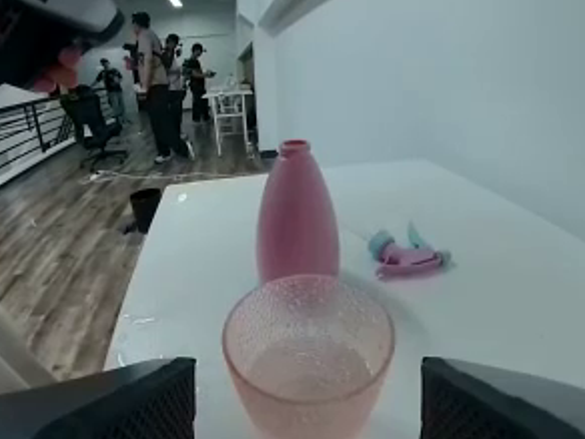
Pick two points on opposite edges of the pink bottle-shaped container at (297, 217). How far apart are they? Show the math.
Actual size ≈ 6.3 cm
Opposite edges: (259, 212), (330, 206)
Apparent size = sqrt((330 - 259)^2 + (212 - 206)^2) = 71 px
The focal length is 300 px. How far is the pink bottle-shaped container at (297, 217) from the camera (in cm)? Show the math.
Distance from the camera = focal length * actual size / apparent size = 300 * 6.3 / 71 = 26.6 cm
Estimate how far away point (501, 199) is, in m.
0.500
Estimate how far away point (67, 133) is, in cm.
412.9
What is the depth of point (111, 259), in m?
1.658
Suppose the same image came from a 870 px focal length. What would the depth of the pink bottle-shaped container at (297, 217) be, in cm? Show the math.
Distance from the camera = focal length * actual size / apparent size = 870 * 6.3 / 71 = 77.2 cm
